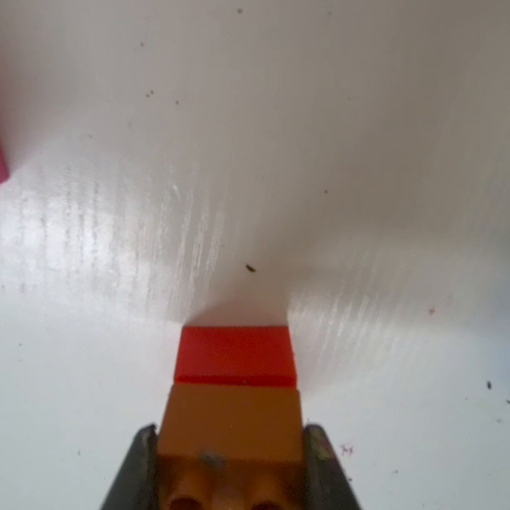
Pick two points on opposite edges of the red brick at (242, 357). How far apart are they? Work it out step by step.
Physical span ≈ 3.0 cm
Edges: (177, 357), (293, 357)
Apparent span = 293 − 177 = 116 px
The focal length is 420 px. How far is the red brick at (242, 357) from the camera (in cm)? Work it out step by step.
Distance = focal length × physical span / apparent span = 420 × 3.0 / 116 = 10.9 cm
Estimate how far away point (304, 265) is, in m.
0.117
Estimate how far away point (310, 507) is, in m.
0.077
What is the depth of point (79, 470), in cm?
14.0
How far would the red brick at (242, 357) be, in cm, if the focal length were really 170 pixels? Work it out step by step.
Distance = focal length × physical span / apparent span = 170 × 3.0 / 116 = 4.4 cm
